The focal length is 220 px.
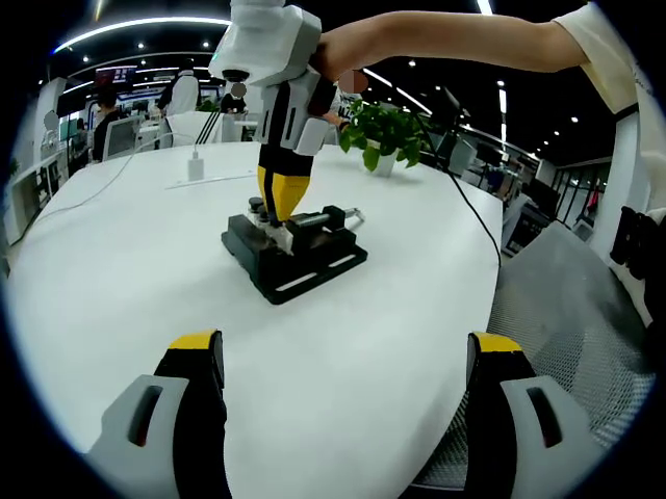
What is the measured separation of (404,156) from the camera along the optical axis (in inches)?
30.55

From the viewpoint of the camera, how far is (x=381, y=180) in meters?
0.755

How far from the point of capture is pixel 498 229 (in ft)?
2.038

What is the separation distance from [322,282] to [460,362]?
0.550 feet

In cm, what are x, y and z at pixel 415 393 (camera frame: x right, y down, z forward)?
(5.9, 12.0, 13.8)

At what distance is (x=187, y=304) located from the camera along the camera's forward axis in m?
0.161

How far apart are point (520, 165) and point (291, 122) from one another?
5.966 metres

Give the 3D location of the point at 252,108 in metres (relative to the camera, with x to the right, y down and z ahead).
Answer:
(-1.888, -2.848, 3.777)

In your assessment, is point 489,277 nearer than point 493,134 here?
Yes

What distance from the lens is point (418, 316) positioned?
0.710ft

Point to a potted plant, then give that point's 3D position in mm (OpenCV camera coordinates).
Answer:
(383, 131), at (150, -394, 702)

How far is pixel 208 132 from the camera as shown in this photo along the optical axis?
882 millimetres

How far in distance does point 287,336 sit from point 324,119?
0.173 meters

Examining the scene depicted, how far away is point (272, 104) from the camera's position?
161 millimetres

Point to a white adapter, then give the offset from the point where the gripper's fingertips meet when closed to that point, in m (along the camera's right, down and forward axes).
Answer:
(195,164), offset (-0.323, -0.229, 0.267)

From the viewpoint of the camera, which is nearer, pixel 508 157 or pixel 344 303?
pixel 344 303

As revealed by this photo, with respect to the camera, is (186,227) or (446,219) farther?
(446,219)

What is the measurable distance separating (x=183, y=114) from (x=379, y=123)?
936 millimetres

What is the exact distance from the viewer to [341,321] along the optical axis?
0.632 ft
